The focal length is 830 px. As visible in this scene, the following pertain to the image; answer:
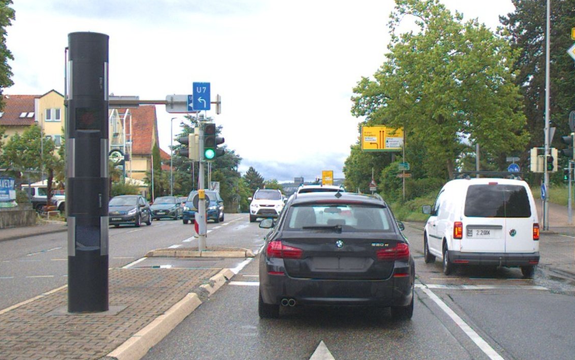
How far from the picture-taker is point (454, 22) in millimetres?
52323

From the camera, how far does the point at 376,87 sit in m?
54.6

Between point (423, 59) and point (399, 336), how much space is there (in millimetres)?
43385

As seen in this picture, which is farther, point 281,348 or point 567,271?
point 567,271

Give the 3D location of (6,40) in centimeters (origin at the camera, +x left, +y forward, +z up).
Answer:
(1300, 3910, 616)

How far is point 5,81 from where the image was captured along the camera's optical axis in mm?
38047

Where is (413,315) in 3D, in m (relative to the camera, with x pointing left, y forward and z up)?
(-1.45, 9.45, -1.48)

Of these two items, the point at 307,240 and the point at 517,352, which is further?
the point at 307,240

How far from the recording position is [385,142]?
67.1 m

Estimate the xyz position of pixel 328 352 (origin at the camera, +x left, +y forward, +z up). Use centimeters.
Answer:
(-40, 781, -156)

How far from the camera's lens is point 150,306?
9.88 meters

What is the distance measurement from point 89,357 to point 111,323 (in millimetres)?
1880

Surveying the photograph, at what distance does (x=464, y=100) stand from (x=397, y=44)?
7165mm

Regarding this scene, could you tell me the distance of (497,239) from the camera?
578 inches

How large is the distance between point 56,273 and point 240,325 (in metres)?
7.44

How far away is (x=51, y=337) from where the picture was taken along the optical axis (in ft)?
26.2

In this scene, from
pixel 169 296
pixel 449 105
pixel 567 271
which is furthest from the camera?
pixel 449 105

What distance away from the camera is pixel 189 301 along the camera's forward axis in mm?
10474

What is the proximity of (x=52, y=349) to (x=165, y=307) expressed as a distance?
2.61 m

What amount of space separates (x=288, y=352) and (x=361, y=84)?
46.3m

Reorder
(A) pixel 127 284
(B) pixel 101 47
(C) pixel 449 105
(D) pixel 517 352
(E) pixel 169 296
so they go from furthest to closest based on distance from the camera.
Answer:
(C) pixel 449 105, (A) pixel 127 284, (E) pixel 169 296, (B) pixel 101 47, (D) pixel 517 352

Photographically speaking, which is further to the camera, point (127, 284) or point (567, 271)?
point (567, 271)

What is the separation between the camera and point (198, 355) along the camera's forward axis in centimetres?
772
